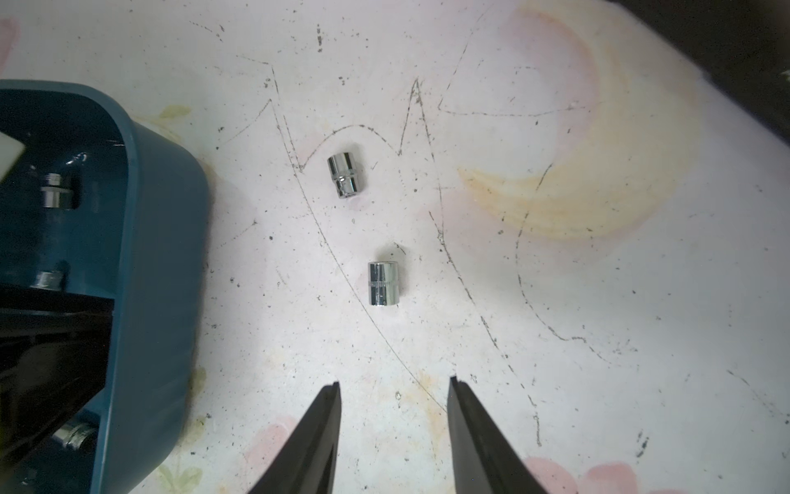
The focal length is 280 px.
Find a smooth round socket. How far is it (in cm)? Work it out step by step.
Pixel: (383, 283)
Endpoints: (368, 283), (398, 283)
Span in pixels = 398 - 368 = 30 px
True span ≈ 1.9 cm
Depth = focal length * true span / span in pixels = 280 * 1.9 / 30 = 17.7 cm
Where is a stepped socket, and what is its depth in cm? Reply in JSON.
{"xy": [346, 175], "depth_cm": 18.0}
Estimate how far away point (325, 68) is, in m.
0.20
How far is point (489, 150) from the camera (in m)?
0.18
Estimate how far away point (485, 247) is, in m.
0.18
